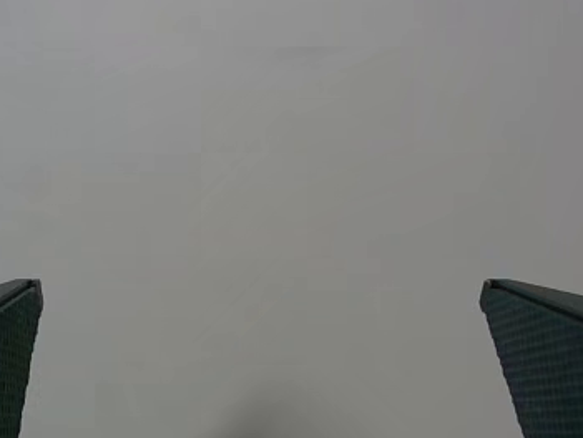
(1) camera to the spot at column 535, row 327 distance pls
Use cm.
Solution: 9.0 cm
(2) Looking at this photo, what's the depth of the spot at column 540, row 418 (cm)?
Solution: 9.0 cm
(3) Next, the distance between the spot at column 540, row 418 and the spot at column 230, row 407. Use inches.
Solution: 2.3 in
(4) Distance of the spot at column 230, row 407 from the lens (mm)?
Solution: 128 mm
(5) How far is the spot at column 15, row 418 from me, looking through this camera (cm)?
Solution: 8.4 cm
